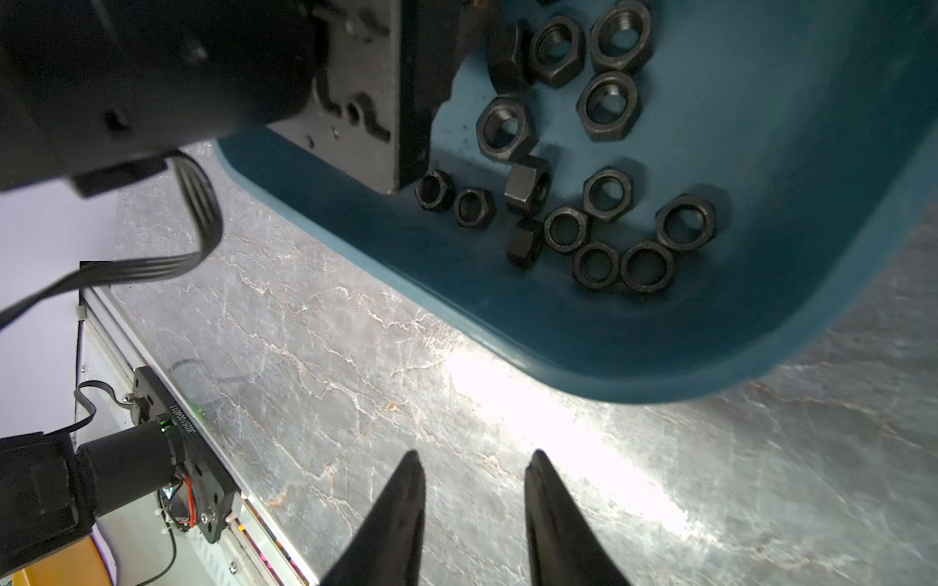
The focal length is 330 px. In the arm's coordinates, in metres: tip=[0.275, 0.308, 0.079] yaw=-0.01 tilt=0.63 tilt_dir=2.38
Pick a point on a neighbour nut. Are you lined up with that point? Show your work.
Neighbour nut: pixel (529, 176)
Where the gripper would land if lowered straight down: (537, 396)
Error right in the image ~ 0.002 m
Error up in the image ~ 0.089 m
Image right, in the arm's axes = (cos(yaw), sin(yaw)) = (cos(-0.01), sin(-0.01)) = (1.000, -0.010)
Image up, in the arm's axes = (-sin(yaw), cos(yaw)) = (0.010, 1.000)
Move = error right * image right + error up * image up = 0.002 * (1.000, -0.010) + 0.089 * (0.010, 1.000) = (0.003, 0.089) m
Target = tip + move = (0.275, 0.308) + (0.003, 0.089) = (0.278, 0.397) m
Distance to move = sqrt(0.003**2 + 0.089**2) = 0.089 m
Lined up (within 0.02 m)? 0.089 >= 0.02, so no
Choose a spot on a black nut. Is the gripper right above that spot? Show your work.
Black nut: pixel (503, 145)
Where the gripper would land if lowered straight down: (537, 396)
Error right in the image ~ -0.015 m
Error up in the image ~ 0.108 m
Image right, in the arm's axes = (cos(yaw), sin(yaw)) = (cos(-0.01), sin(-0.01)) = (1.000, -0.010)
Image up, in the arm's axes = (-sin(yaw), cos(yaw)) = (0.010, 1.000)
Move = error right * image right + error up * image up = -0.015 * (1.000, -0.010) + 0.108 * (0.010, 1.000) = (-0.014, 0.108) m
Target = tip + move = (0.275, 0.308) + (-0.014, 0.108) = (0.261, 0.416) m
Distance to move = sqrt((-0.014)**2 + 0.108**2) = 0.109 m
Lined up (within 0.02 m)? 0.109 >= 0.02, so no
